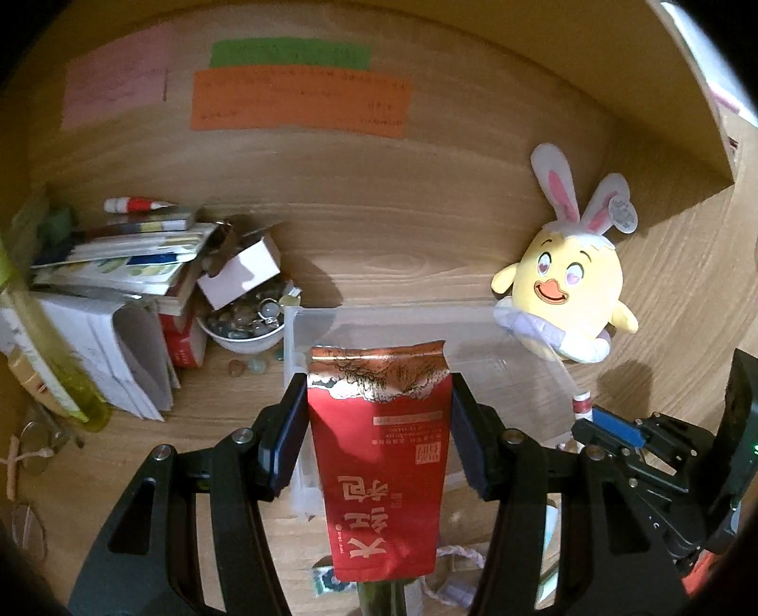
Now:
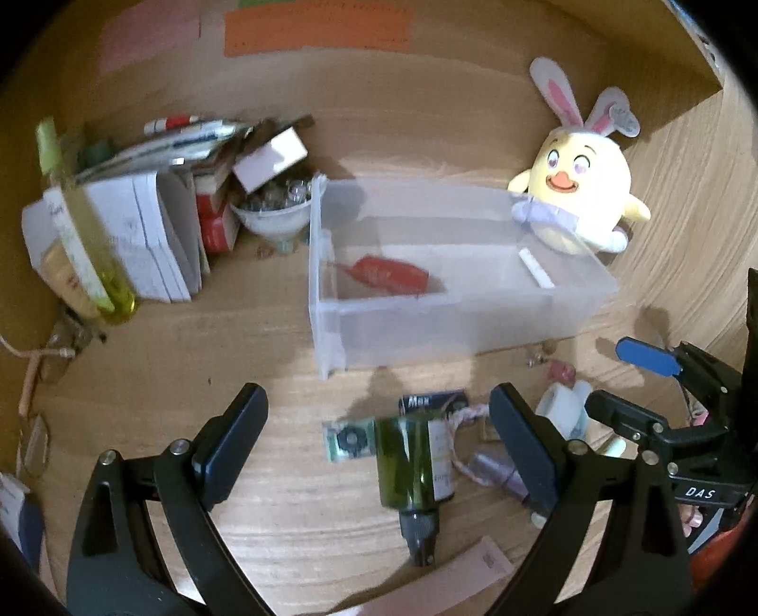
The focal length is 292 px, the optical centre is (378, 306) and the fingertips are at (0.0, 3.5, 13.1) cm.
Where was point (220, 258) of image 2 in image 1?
[189, 371]
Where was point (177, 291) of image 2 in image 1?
[148, 412]
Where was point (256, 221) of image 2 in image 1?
[225, 342]
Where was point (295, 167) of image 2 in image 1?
[267, 282]
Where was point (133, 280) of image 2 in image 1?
[103, 391]
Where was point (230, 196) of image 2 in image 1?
[196, 309]
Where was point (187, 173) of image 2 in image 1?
[147, 300]
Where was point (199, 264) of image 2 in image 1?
[168, 381]
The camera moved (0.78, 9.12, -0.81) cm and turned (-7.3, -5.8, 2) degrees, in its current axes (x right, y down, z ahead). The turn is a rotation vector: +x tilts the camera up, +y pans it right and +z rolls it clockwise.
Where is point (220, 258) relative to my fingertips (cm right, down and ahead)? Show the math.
Same point in image 1: (189, 371)
Lens distortion: too large to triangulate
Estimated depth ≈ 28.7 cm
Right of the camera ≈ -17.7 cm
Down from the camera ≈ -5.3 cm
From the fingertips = (right, down, depth) − fingertips = (-17.7, -5.3, 28.7) − (0.0, 3.5, 13.1) = (-17.7, -8.8, 15.6) cm
Between the fingers? no
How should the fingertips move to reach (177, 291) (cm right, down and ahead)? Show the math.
Same point in image 1: (148, 412)
Lens distortion: too large to triangulate
Estimated depth ≈ 22.9 cm
Right of the camera ≈ -19.2 cm
Down from the camera ≈ -1.5 cm
From the fingertips = (right, down, depth) − fingertips = (-19.2, -1.5, 22.9) − (0.0, 3.5, 13.1) = (-19.2, -5.0, 9.8) cm
Between the fingers? no
